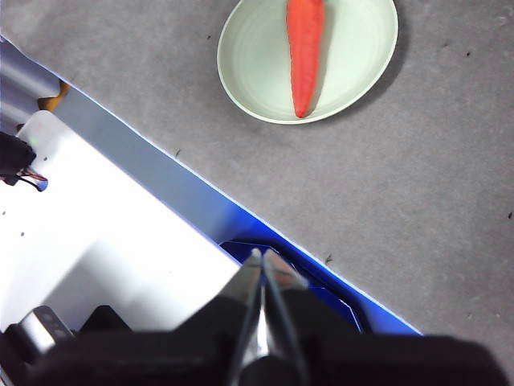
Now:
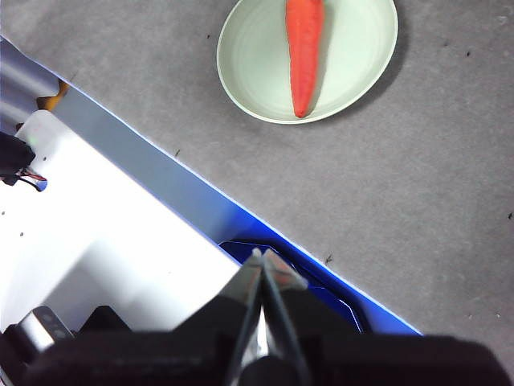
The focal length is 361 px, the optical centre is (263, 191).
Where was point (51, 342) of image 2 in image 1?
[52, 341]
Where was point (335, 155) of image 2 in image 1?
[335, 155]
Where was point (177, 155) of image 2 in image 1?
[177, 155]
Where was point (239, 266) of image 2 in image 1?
[239, 266]
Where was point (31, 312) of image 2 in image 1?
[32, 312]
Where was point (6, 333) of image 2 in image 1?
[6, 332]
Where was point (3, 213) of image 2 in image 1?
[4, 213]
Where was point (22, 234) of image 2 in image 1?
[22, 234]
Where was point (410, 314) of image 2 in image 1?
[410, 313]
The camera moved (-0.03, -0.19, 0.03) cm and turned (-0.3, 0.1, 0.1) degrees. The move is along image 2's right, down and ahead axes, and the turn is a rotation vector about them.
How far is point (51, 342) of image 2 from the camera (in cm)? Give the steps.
In image 1: (52, 341)
Lens distortion: small
With the camera's turn undone = (52, 341) rotated by (0.3, -0.1, -0.1) degrees = (52, 339)
Parallax in y = 339 - 342 = -3 px, too small to triangulate
Estimated depth ≈ 31.8 cm
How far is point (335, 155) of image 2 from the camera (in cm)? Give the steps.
In image 1: (335, 155)
Lens distortion: small
With the camera's turn undone = (335, 155) rotated by (0.3, -0.1, -0.1) degrees = (334, 153)
Parallax in y = 153 - 155 = -2 px, too small to triangulate
Estimated depth ≈ 37.8 cm
